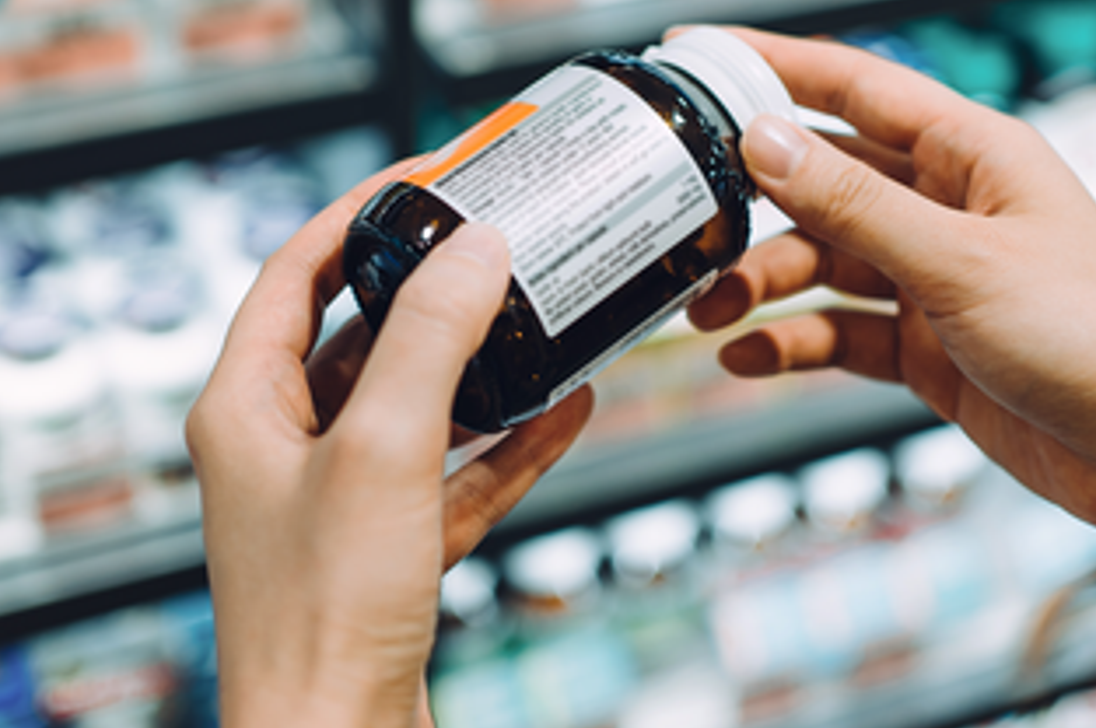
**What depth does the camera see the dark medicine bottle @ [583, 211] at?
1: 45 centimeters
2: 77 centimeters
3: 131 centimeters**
1

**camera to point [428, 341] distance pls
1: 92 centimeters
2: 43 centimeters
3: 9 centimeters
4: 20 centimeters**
2

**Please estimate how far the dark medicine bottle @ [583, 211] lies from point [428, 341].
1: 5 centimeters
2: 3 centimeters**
1

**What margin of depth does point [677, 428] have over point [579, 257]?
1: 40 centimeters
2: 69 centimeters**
1

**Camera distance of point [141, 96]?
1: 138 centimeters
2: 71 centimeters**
2

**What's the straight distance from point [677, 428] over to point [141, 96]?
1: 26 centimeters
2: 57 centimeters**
1

